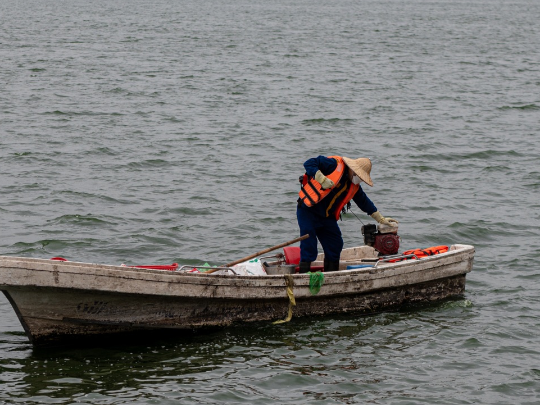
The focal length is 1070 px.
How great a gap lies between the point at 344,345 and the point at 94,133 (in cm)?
1699

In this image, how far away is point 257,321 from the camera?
13.0 m

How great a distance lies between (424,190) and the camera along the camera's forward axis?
21.9 meters

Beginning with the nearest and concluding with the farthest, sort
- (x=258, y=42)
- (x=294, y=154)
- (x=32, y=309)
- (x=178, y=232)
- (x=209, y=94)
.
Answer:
(x=32, y=309) < (x=178, y=232) < (x=294, y=154) < (x=209, y=94) < (x=258, y=42)

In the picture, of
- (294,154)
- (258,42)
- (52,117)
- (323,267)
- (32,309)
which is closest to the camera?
(32,309)

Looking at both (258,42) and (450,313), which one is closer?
(450,313)

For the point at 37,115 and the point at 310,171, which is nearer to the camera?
the point at 310,171

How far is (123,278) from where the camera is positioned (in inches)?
464

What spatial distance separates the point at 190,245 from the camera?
16.8m

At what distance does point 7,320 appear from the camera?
519 inches

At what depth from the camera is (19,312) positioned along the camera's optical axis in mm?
11585

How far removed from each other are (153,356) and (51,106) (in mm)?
22921

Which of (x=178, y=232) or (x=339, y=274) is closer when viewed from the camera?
(x=339, y=274)

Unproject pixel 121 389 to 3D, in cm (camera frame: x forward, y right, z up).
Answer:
(1106, -154, -194)

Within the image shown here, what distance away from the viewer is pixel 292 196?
2080cm

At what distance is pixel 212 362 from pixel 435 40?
61.1m

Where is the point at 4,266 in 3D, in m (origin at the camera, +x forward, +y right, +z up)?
(11.12, -2.78, -0.67)

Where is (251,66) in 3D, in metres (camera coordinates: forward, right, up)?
(50.45, -0.88, 6.43)

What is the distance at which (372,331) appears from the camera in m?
13.2

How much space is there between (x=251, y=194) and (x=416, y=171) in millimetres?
4672

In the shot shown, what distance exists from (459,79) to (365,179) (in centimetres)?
3303

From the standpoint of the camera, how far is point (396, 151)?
87.1 ft

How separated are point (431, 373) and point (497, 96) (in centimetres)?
2898
